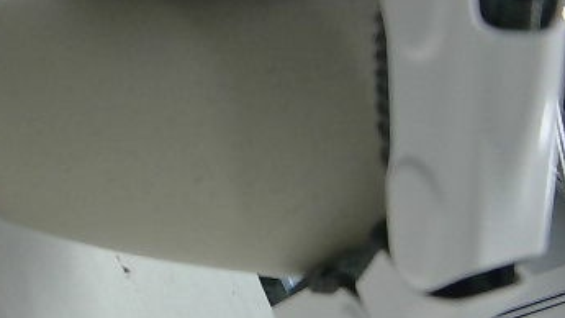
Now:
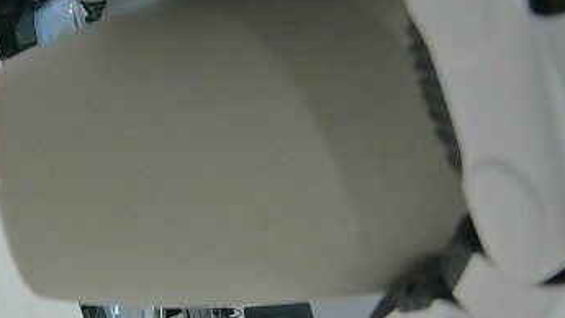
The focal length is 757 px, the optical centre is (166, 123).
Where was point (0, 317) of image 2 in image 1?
out of view
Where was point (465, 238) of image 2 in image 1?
on the gripper
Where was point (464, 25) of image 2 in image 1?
moved
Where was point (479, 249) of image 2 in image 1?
on the gripper
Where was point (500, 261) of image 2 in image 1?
on the gripper
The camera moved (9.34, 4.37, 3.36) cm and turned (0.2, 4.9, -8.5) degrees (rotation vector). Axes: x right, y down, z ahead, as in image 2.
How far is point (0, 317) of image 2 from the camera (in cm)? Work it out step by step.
Same point in image 1: out of view, so can't triangulate
Depth ≈ 45.6 cm
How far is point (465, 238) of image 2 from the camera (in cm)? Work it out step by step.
Same point in image 1: it moves with the camera, so can't triangulate
Depth ≈ 10.0 cm
